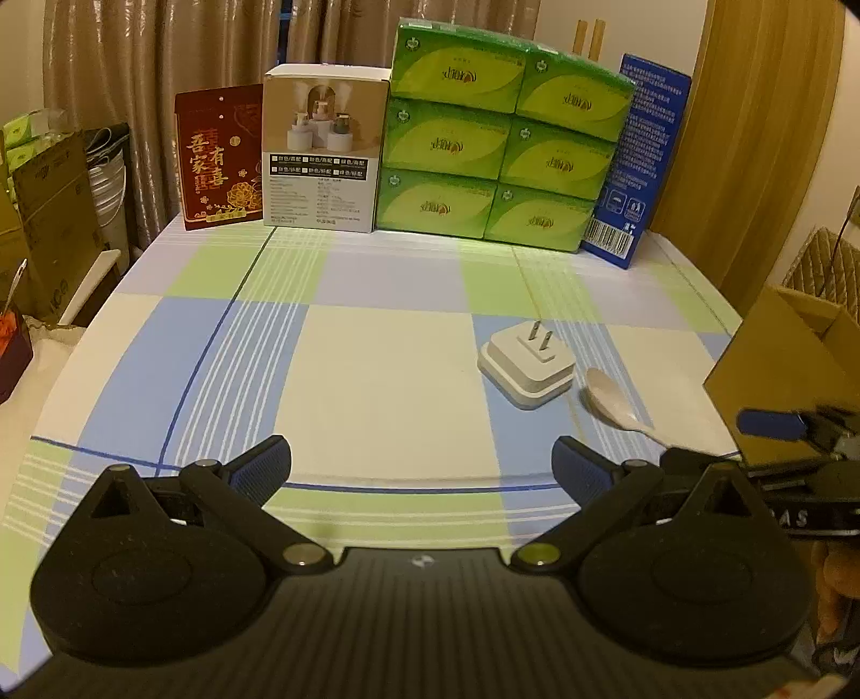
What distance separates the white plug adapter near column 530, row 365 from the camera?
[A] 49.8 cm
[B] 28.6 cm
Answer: B
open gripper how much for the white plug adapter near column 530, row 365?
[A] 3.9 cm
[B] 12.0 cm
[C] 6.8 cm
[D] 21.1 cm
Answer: C
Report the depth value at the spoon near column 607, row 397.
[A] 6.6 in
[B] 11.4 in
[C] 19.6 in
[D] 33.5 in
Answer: B
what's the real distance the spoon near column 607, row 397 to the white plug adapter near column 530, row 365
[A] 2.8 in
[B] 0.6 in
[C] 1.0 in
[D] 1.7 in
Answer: A
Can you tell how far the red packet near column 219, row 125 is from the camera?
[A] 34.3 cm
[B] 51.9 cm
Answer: A
